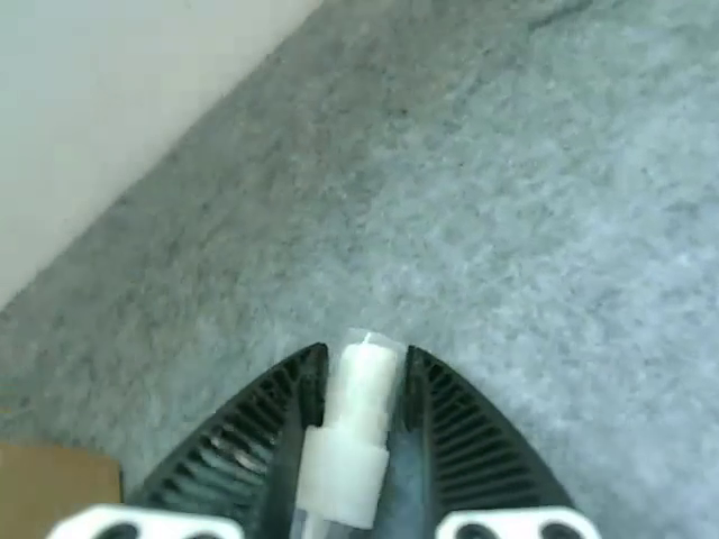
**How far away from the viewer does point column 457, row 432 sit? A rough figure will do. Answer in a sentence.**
It's roughly 10 centimeters from the lens.

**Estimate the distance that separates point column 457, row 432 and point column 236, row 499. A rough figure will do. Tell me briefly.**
Close to 4 centimeters.

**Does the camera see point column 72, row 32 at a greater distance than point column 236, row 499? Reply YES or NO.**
YES.

